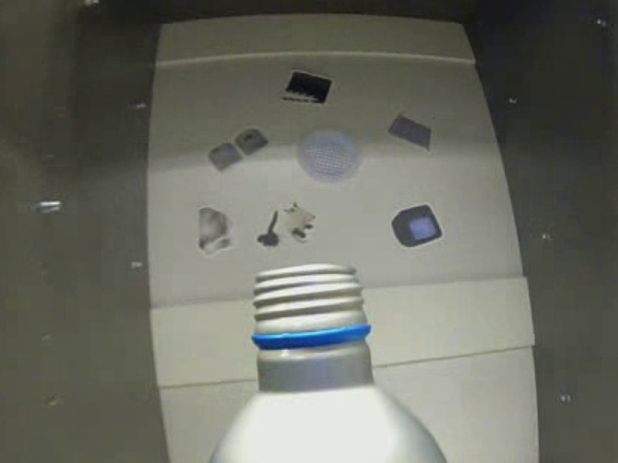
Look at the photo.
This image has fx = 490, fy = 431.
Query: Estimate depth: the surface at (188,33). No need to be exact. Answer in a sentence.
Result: Relative to the camera, the surface at (188,33) sits at a depth of 20 in.
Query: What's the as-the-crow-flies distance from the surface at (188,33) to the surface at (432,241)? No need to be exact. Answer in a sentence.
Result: Measured point to point, the surface at (188,33) and the surface at (432,241) are 15 in apart.
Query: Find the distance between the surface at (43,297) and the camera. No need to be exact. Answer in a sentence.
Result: The surface at (43,297) sits 8 in from the camera.
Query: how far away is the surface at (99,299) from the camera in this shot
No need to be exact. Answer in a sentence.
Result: The surface at (99,299) lies at roughly 11 in from the camera.
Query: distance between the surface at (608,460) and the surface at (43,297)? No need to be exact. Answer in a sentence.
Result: The estimated distance from the surface at (43,297) to the surface at (608,460) is 16 in.
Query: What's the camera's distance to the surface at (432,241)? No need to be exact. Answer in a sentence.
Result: Along the camera's viewing axis, the surface at (432,241) is 18 in out.
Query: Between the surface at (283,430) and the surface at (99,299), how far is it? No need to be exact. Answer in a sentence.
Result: Measured in 3D, the distance from the surface at (99,299) to the surface at (283,430) is 9 in.
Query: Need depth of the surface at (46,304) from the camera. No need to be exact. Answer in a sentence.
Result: Looking through the camera, the surface at (46,304) is about 8 in away.
